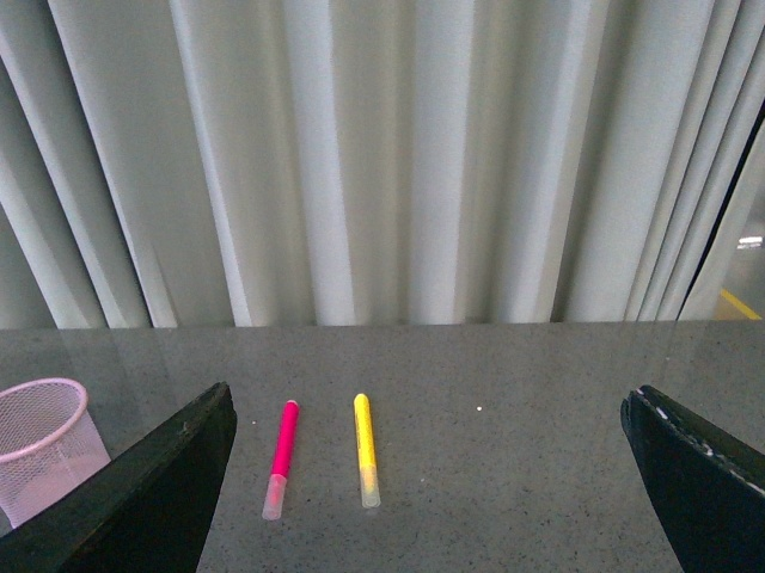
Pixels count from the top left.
### what sideways move puts the gripper in line with the pink pen? I need it in millimetres. Reply in plain English.
The horizontal offset in the image from the tool tip to the pink pen is 102 millimetres left.

### how far up or down should you move the gripper, in its own frame, to line up on the pink pen? I need it in millimetres. Reply in plain English.
The up/down move of the end effector in its own frame that lines it up with the pink pen is 286 millimetres down.

### Does the TCP fall short of the pink pen after 100 millimetres along its heading? (yes/no)
yes

